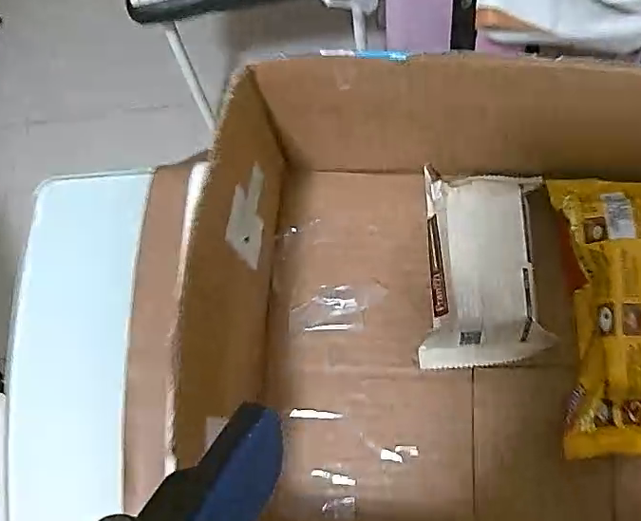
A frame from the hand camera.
distance from camera to the surface at (198, 269) ... 26 cm
how much farther the surface at (191, 128) is than the yellow pack at (625, 325) ... 99 cm
the surface at (39, 501) depth ... 34 cm
